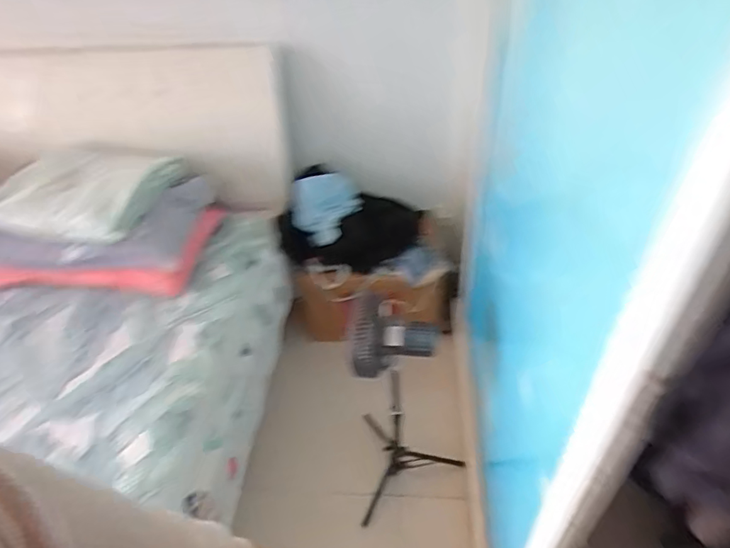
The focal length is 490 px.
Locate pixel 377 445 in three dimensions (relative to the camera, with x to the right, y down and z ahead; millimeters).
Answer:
(39, 515, 1483)

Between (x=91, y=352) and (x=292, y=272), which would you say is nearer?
(x=91, y=352)

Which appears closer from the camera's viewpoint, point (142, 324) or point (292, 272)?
point (142, 324)

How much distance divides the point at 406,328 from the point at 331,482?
0.650 m

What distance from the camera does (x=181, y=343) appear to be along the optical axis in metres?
1.346

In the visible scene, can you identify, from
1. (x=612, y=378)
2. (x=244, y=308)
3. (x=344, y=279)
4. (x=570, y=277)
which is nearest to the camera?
(x=612, y=378)

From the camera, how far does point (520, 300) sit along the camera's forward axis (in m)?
1.463

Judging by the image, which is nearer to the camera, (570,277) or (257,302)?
(570,277)

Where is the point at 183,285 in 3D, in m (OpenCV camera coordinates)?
(-0.551, 0.035, 1.494)

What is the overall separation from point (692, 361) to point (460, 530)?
4.047ft

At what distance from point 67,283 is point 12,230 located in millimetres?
247

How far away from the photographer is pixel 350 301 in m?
1.719

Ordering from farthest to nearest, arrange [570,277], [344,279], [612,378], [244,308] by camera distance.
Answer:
[344,279]
[244,308]
[570,277]
[612,378]

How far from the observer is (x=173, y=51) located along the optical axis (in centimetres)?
170.8

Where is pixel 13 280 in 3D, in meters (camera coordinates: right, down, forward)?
(-1.133, 0.021, 1.587)

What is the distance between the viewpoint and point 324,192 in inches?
65.71

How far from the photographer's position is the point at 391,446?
1.487 meters

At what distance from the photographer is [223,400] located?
1253mm

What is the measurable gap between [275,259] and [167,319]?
1.256ft

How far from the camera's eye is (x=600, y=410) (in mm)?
452

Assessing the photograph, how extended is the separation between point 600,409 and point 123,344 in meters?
1.311

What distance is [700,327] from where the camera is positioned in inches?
12.89

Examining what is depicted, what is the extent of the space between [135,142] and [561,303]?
192.1 cm
